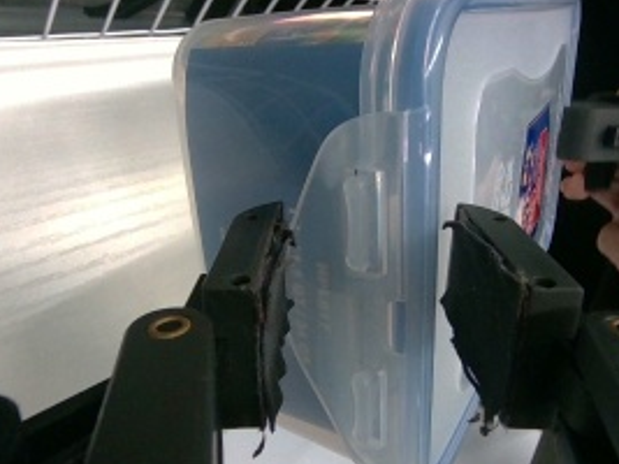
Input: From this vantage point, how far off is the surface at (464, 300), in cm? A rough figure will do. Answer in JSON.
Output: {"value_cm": 10}
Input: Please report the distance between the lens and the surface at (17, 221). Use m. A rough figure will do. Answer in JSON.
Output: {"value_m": 0.34}
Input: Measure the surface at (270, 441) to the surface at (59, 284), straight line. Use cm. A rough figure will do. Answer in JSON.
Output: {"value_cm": 19}
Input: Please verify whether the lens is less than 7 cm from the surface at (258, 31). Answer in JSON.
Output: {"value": false}
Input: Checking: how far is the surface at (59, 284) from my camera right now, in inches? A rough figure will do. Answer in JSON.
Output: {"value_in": 13}
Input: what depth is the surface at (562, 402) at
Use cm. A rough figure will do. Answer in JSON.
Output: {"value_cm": 8}
